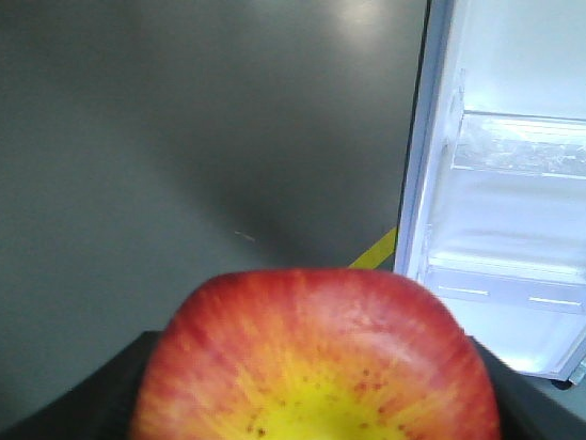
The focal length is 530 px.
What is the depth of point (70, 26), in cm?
224.4
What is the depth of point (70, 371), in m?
1.215
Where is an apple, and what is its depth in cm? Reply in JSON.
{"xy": [303, 390], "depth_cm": 8.9}
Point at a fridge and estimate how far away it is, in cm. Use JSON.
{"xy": [526, 230], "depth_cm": 78.1}
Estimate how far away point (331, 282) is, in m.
0.097
